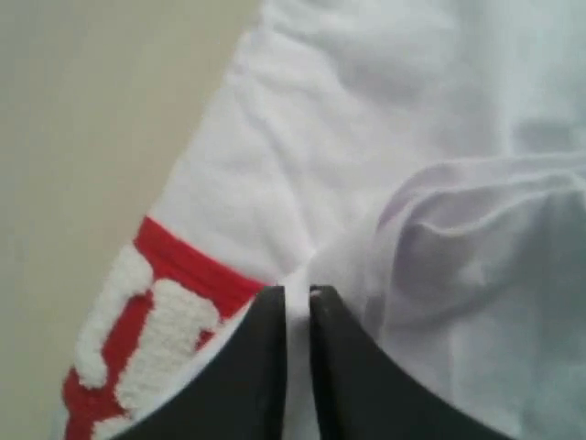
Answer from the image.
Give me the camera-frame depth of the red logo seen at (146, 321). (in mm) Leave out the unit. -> 158
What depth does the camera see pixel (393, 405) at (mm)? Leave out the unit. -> 66
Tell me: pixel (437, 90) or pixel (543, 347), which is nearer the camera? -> pixel (543, 347)
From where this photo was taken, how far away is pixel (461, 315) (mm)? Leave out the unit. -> 134
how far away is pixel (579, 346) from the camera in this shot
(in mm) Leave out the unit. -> 126
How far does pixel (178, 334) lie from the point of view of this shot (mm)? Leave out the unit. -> 154
